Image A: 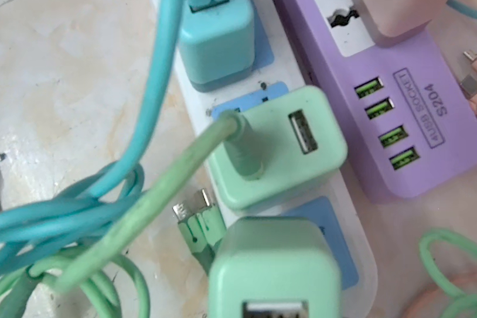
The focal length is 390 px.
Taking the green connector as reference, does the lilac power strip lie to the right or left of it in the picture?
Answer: right
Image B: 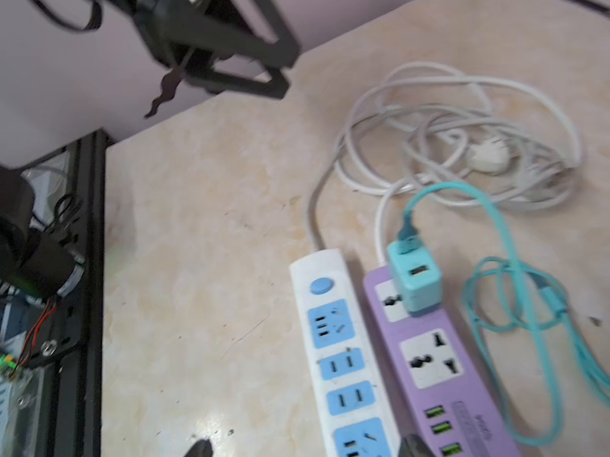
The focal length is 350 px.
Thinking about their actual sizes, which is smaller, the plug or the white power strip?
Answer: plug
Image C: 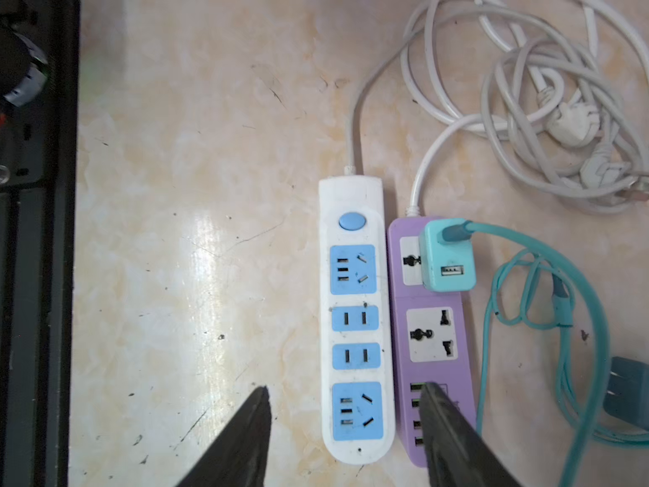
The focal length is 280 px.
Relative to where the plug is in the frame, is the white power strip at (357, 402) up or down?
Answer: down
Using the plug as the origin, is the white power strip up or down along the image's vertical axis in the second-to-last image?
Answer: down
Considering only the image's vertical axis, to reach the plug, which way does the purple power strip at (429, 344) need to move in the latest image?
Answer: up
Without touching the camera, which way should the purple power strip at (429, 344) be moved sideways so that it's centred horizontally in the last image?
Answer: left
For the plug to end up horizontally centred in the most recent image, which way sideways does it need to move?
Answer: left
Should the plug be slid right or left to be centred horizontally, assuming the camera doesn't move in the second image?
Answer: left
